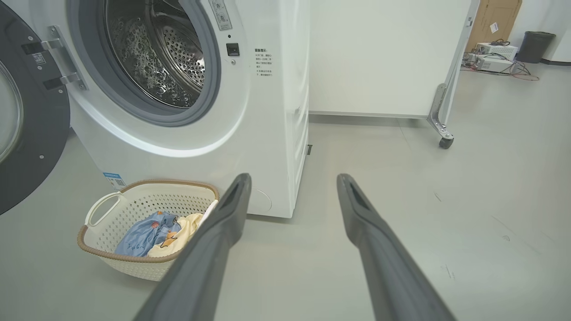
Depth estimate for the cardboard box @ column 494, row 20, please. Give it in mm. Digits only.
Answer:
2145
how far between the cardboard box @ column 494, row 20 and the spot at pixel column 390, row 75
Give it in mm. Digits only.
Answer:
2446
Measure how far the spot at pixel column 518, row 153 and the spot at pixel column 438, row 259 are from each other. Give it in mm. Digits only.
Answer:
751
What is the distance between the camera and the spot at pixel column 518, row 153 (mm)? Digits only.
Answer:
870
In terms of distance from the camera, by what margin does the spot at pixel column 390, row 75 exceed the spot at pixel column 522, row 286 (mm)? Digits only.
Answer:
479
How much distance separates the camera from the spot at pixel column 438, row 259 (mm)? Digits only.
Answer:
532
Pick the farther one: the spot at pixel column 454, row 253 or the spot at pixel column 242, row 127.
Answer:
spot at pixel column 454, row 253
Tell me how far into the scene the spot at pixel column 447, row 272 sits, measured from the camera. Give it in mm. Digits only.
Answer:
504
